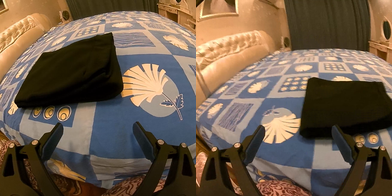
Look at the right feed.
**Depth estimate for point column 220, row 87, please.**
Roughly 0.684m.

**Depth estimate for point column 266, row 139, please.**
Roughly 0.225m.

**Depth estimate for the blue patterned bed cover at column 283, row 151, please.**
Roughly 0.191m.

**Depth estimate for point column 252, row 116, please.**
Roughly 0.317m.

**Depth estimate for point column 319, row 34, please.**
Roughly 2.304m.

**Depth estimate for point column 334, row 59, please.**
Roughly 0.750m.

